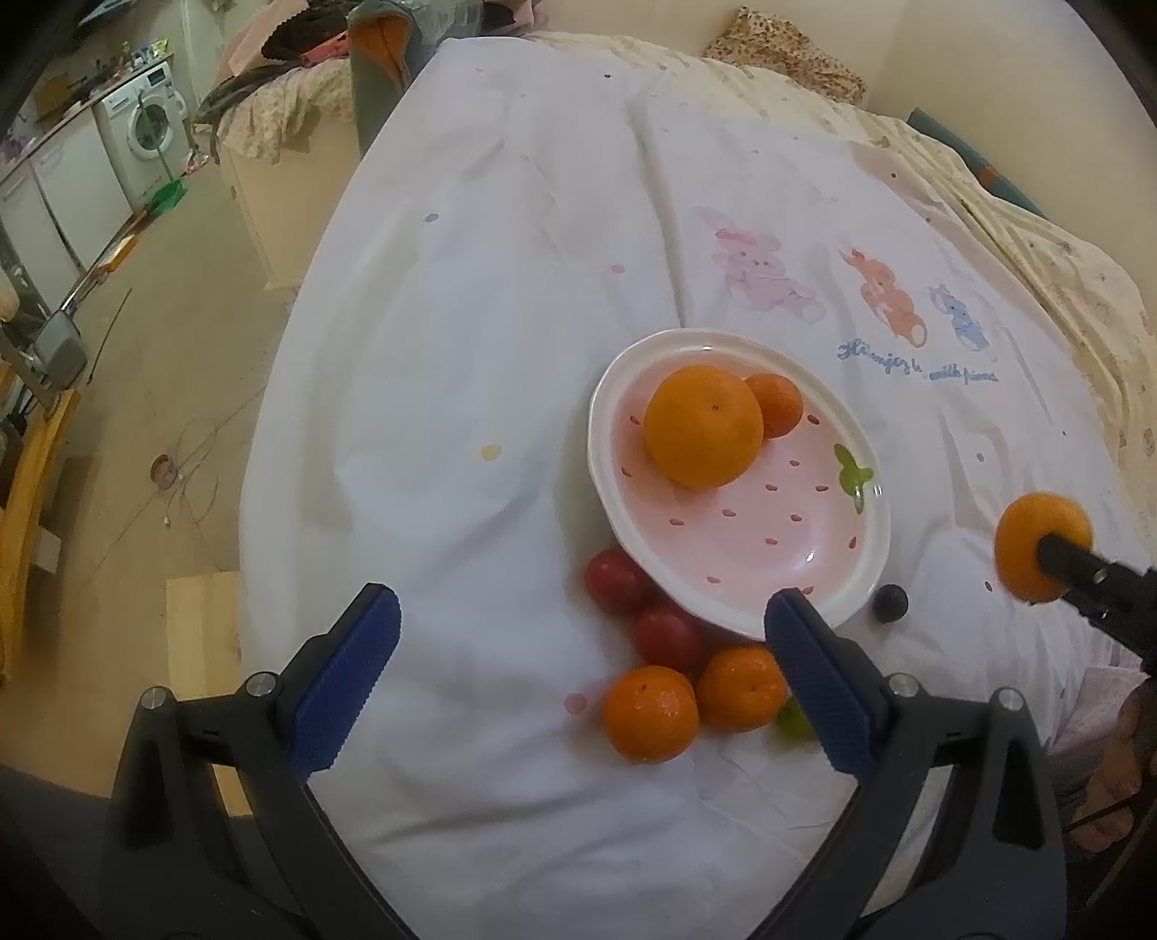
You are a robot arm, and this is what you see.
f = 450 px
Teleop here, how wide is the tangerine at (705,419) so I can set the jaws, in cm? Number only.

6.1

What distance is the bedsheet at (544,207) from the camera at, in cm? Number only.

33.1

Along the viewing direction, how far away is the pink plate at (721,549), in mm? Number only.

227

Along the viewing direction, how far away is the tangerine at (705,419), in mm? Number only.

206

